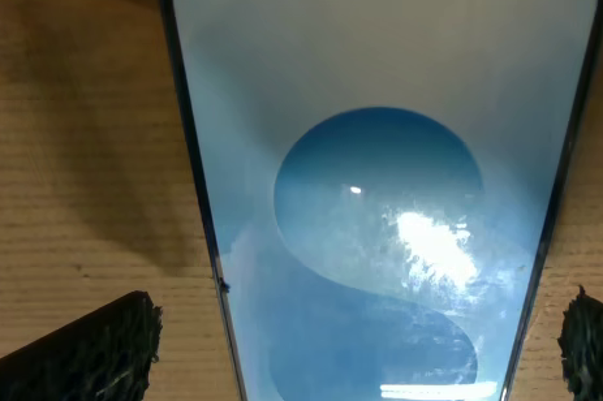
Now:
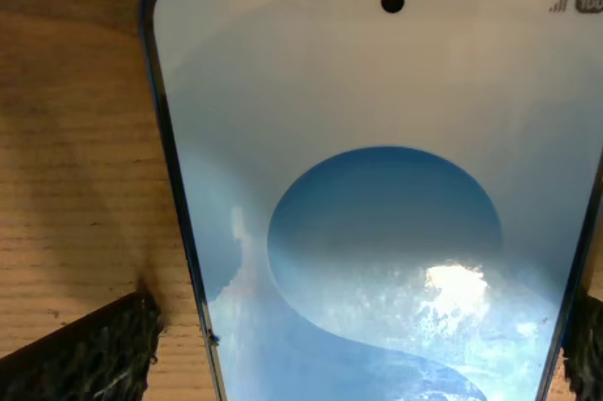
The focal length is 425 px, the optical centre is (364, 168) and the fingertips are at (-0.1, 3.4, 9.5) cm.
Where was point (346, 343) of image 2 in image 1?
[344, 289]
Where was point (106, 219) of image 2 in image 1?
[127, 177]
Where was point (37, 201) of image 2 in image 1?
[62, 161]
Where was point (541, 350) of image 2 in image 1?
[519, 295]
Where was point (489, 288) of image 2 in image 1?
[472, 237]
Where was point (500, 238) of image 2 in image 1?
[481, 192]
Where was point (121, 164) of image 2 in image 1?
[141, 127]
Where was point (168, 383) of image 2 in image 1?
[181, 332]
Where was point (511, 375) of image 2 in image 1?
[492, 319]
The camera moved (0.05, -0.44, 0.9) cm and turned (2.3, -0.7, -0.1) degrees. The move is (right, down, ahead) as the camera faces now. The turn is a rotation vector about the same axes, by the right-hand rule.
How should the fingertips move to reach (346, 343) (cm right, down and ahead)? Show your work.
In image 1: (344, 289)
Lens distortion: small
Corrected for the turn = (344, 289) rotated by (-2.3, 0.7, 0.1) degrees = (349, 308)
Parallax in y = 308 - 343 = -35 px
Pixels from centre = 308 - 168 = 140 px
Depth = (focal length × move down - pixels from centre × move ahead) / parallax = (425 × (-0.44) - 140 × 0.9) / (-35) = (-187 - 126) / (-35) = -313 / (-35) = 8.9 cm
Right of the camera = (x - centre x) × depth / focal length = (346 - 364) × 8.9 / 425 = -0.4 cm
Down from the camera = (y - centre y) × depth / focal length = (343 - 168) × 8.9 / 425 = 3.7 cm
From the fingertips = (right, down, depth) - fingertips = (-0.4, 3.7, 8.9) - (-0.1, 3.4, 9.5) = (-0.3, 0.3, -0.6) cm
Between the fingers? yes
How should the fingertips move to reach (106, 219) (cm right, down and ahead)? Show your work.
In image 1: (127, 177)
Lens distortion: small
Corrected for the turn = (127, 177) rotated by (-2.3, 0.7, 0.1) degrees = (133, 194)
Parallax in x = 133 - 106 = 27 px
Pixels from centre = 133 - 364 = -231 px
Depth = (focal length × move right - pixels from centre × move ahead) / parallax = (425 × 0.05 - (-231) × 0.9) / 27 = (21.25 - (-207.9)) / 27 = 229.15 / 27 = 8.5 cm
Right of the camera = (x - centre x) × depth / focal length = (106 - 364) × 8.5 / 425 = -5.2 cm
Down from the camera = (y - centre y) × depth / focal length = (219 - 168) × 8.5 / 425 = 1.0 cm
From the fingertips = (right, down, depth) - fingertips = (-5.2, 1.0, 8.5) - (-0.1, 3.4, 9.5) = (-5.1, -2.4, -1.0) cm
Between the fingers? no
